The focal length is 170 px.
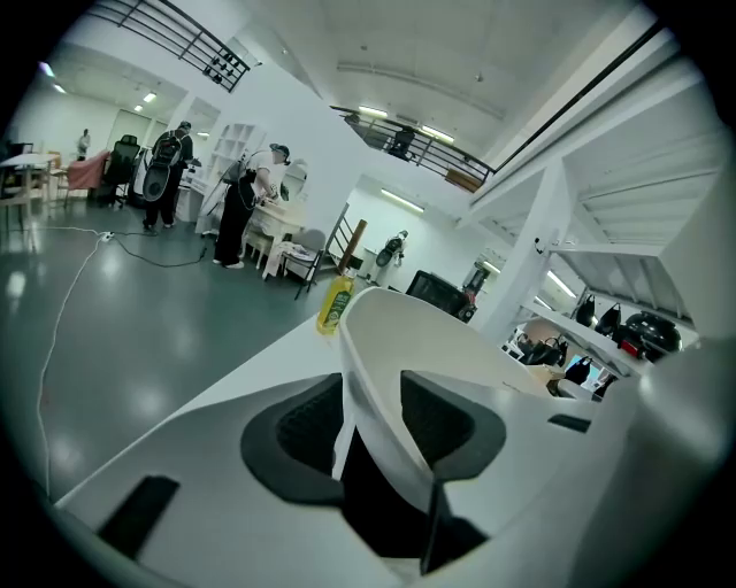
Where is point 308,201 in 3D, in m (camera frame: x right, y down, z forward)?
(-0.800, -1.188, 2.060)

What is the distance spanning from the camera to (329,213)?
209.2 cm

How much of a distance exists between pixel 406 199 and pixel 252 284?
3.878 metres

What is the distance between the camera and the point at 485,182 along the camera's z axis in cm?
295.8

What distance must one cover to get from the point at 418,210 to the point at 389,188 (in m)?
0.923

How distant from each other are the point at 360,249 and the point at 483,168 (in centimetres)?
352.4

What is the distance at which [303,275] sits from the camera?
2383 mm

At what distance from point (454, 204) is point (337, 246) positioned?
267.1 cm

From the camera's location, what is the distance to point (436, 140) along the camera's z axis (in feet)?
9.617

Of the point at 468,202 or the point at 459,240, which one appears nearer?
the point at 468,202

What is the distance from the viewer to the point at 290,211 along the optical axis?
2.087m

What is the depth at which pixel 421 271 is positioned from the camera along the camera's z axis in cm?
141.6

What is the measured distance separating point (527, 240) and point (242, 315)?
2379 mm

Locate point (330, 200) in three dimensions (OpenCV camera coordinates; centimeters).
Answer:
(-50.5, -118.1, 205.7)

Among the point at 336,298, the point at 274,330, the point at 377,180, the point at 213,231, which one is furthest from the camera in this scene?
the point at 377,180

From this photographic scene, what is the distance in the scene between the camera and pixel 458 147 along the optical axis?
482.1 cm

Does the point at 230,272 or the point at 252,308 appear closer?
the point at 252,308

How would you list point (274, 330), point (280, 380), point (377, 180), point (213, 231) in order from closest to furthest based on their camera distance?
1. point (280, 380)
2. point (274, 330)
3. point (213, 231)
4. point (377, 180)

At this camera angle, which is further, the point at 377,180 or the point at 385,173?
the point at 377,180

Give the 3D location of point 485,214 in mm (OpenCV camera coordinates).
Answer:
(2049, -1379, 2593)

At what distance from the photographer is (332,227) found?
7.008 ft

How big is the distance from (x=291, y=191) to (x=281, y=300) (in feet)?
4.874

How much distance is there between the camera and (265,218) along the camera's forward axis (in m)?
1.797
